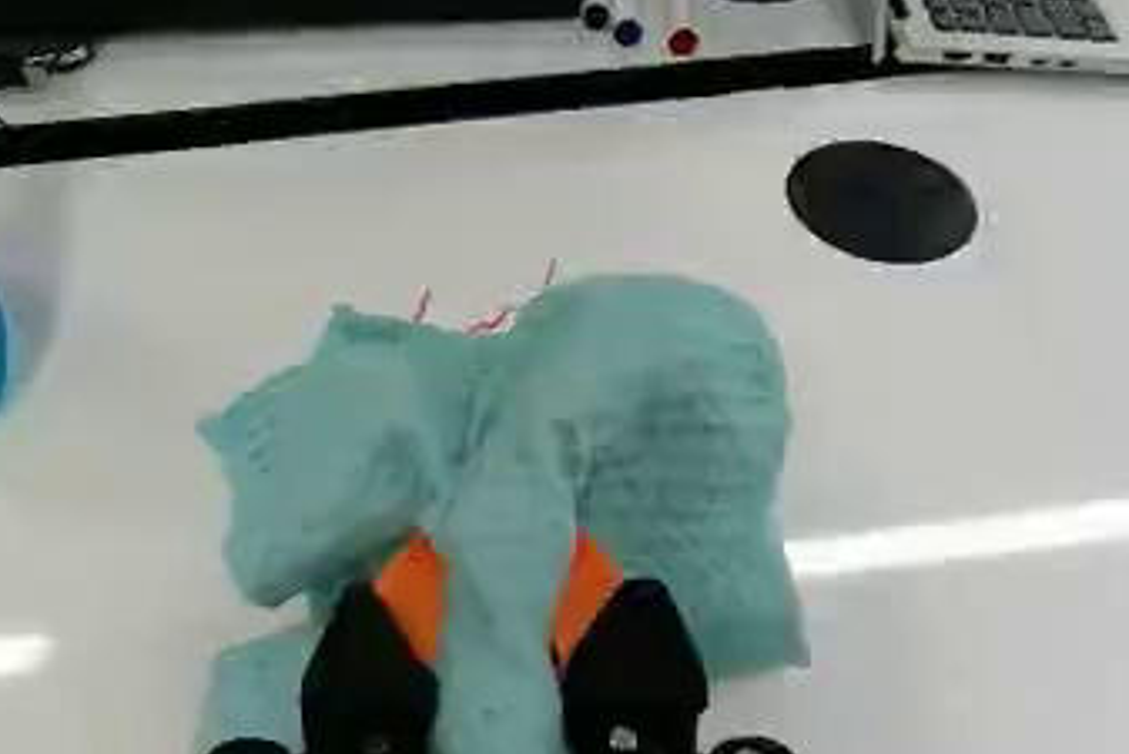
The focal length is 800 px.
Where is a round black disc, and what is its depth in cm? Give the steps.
Position in the image: (876, 199)
Edge pixels: (793, 172), (974, 233)
Span in pixels = √((974 − 793)² + (233 − 172)²) = 191 px
Physical span ≈ 9.0 cm
Distance from the camera = focal length × physical span / span in pixels = 800 × 9.0 / 191 = 37.7 cm
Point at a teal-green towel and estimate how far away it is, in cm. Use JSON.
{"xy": [621, 417], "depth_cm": 16.4}
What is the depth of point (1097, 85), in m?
0.452
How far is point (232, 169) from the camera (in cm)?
41.5
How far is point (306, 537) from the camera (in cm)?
17.2
